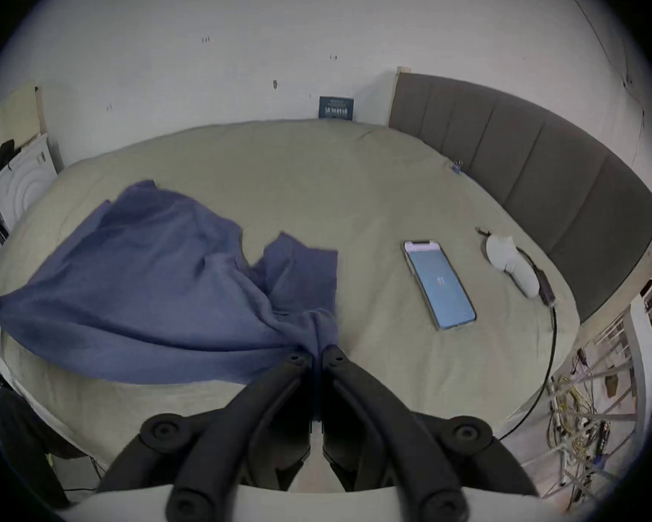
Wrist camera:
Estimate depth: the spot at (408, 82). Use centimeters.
It's 66.3 centimeters away.
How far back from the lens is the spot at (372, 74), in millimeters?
Approximately 773 millimeters.
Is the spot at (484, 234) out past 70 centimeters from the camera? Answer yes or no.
no
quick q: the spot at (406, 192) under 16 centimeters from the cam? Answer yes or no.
no
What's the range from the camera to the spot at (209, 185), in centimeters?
36.7 centimeters from the camera.
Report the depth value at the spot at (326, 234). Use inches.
That's 11.8 inches.
